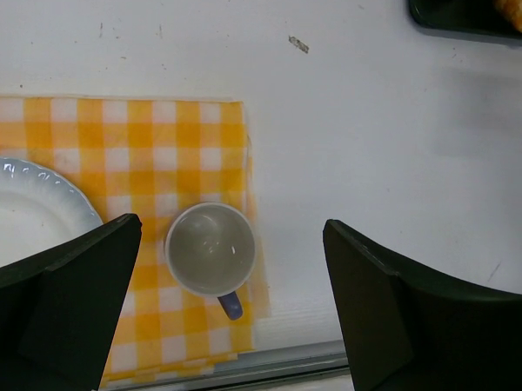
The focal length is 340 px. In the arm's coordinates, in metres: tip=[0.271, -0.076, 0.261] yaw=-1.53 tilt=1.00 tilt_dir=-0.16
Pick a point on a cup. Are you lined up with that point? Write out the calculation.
Cup: pixel (210, 242)
Spot straight below the gripper: (185, 218)
Gap right in the image ≈ 0.036 m
Gap up in the image ≈ -0.026 m
Image right, in the arm's axes = (cos(yaw), sin(yaw)) = (cos(-1.53), sin(-1.53)) = (0.041, -0.999)
Image up, in the arm's axes = (-sin(yaw), cos(yaw)) = (0.999, 0.041)
Move = gap right × image right + gap up × image up = 0.036 × (0.041, -0.999) + (-0.026) × (0.999, 0.041) = (-0.024, -0.037) m
Target = tip + move = (0.271, -0.076) + (-0.024, -0.037) = (0.247, -0.113) m
Distance to move = √((-0.024)² + (-0.037)²) = 0.044 m
Lined up (within 0.02 m)? 0.044 ≥ 0.02, so no
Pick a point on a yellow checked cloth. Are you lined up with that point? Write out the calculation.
Yellow checked cloth: pixel (148, 158)
Spot straight below the gripper: (185, 218)
Gap right in the image ≈ -0.030 m
Gap up in the image ≈ 0.062 m
Image right, in the arm's axes = (cos(yaw), sin(yaw)) = (cos(-1.53), sin(-1.53)) = (0.041, -0.999)
Image up, in the arm's axes = (-sin(yaw), cos(yaw)) = (0.999, 0.041)
Move = gap right × image right + gap up × image up = -0.030 × (0.041, -0.999) + 0.062 × (0.999, 0.041) = (0.061, 0.033) m
Target = tip + move = (0.271, -0.076) + (0.061, 0.033) = (0.332, -0.043) m
Distance to move = √(0.061² + 0.033²) = 0.069 m
Lined up (within 0.02 m)? 0.069 ≥ 0.02, so no
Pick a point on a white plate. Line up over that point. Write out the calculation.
White plate: pixel (23, 208)
Spot straight below the gripper: (185, 218)
Gap right in the image ≈ -0.147 m
Gap up in the image ≈ 0.007 m
Image right, in the arm's axes = (cos(yaw), sin(yaw)) = (cos(-1.53), sin(-1.53)) = (0.041, -0.999)
Image up, in the arm's axes = (-sin(yaw), cos(yaw)) = (0.999, 0.041)
Move = gap right × image right + gap up × image up = -0.147 × (0.041, -0.999) + 0.007 × (0.999, 0.041) = (0.001, 0.147) m
Target = tip + move = (0.271, -0.076) + (0.001, 0.147) = (0.272, 0.071) m
Distance to move = √(0.001² + 0.147²) = 0.147 m
Already lined up (within 0.02 m)? 0.147 ≥ 0.02, so no
